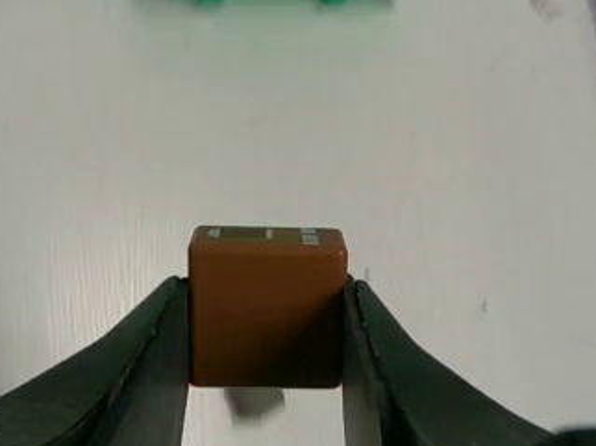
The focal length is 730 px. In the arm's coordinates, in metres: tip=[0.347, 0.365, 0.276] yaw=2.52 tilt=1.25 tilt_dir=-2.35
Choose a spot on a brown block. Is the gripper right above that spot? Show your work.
Brown block: pixel (269, 311)
Spot straight below the gripper: (267, 297)
Offset right in the image ~ -0.003 m
Offset up in the image ~ -0.006 m
Image right, in the arm's axes = (cos(yaw), sin(yaw)) = (cos(2.52), sin(2.52)) = (-0.813, 0.582)
Image up, in the arm's axes = (-sin(yaw), cos(yaw)) = (-0.582, -0.813)
Move = offset right * image right + offset up * image up = -0.003 * (-0.813, 0.582) + (-0.006) * (-0.582, -0.813) = (0.006, 0.003) m
Target = tip + move = (0.347, 0.365) + (0.006, 0.003) = (0.353, 0.368) m
Distance to move = sqrt(0.006**2 + 0.003**2) = 0.007 m
Lined up (within 0.02 m)? 0.007 < 0.02, so yes
